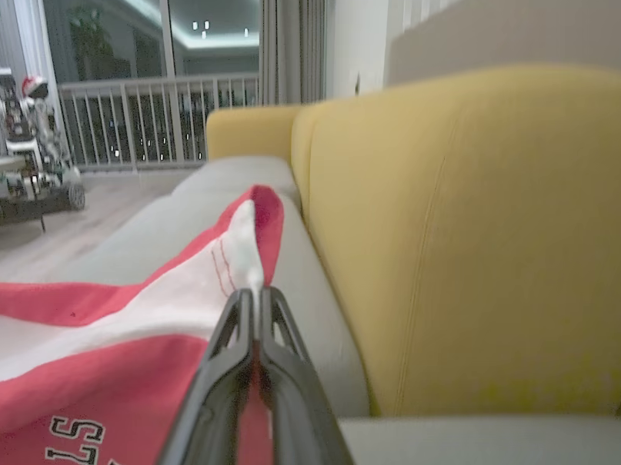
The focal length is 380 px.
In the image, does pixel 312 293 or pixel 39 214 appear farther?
pixel 39 214

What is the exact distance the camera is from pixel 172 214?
1029mm

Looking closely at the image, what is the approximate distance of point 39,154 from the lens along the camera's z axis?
2.461 m

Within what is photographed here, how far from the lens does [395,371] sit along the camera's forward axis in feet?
1.620

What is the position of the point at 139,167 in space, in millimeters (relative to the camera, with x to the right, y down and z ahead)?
(-1768, -688, 3794)

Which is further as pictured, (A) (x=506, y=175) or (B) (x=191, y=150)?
(B) (x=191, y=150)

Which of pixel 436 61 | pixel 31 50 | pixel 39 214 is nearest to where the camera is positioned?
pixel 436 61

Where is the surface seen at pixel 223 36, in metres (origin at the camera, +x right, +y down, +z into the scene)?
(-0.822, -1.840, 3.633)

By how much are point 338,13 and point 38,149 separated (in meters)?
2.282

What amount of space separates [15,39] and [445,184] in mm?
4324

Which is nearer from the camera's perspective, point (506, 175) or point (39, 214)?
point (506, 175)

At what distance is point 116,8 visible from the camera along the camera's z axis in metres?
3.488

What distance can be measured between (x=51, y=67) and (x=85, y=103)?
41.1 centimetres

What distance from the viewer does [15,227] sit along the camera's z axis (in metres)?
2.265

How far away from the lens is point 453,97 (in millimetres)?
443

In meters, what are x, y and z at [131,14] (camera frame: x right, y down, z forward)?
(-1.675, -2.066, 3.508)

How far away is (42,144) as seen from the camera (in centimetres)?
250.9

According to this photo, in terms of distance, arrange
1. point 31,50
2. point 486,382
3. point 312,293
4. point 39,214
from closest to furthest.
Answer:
point 486,382 < point 312,293 < point 39,214 < point 31,50

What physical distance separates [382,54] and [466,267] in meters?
1.548

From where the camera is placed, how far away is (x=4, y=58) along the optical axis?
3.142m

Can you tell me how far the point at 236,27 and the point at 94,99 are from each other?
1.554 meters

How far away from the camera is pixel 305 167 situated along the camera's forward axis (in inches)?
65.46

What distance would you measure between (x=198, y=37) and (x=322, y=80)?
1.257m
